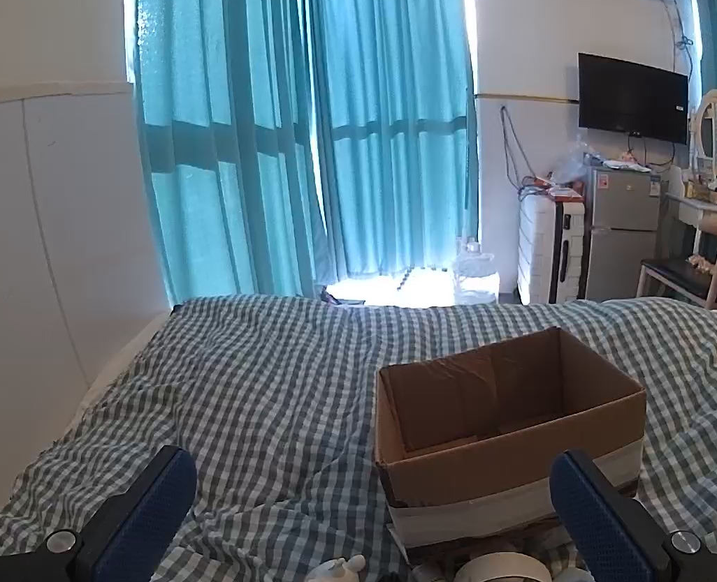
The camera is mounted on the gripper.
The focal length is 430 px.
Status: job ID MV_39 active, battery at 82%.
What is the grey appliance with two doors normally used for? Keeping food and drinks cold
Along the viewing direction, how far away is the spot at 358,187? 2.5 m
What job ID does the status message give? The job ID is MV_39.
Of the spot at 425,71 and the spot at 420,253, which lies nearer to the camera? the spot at 425,71
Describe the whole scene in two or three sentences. An open, empty-looking cardboard box sits on a bed with a checkered cover, with two dark blue gripper fingers in the foreground. Sunlight comes through teal curtains behind the bed. On the right are a white suitcase, a small grey fridge and a wall-mounted screen.
Let me know the depth of the spot at 454,205. 2.5 m
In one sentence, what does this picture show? It shows a gripper's view of a bedroom, with an open cardboard box resting on a checkered bedspread.
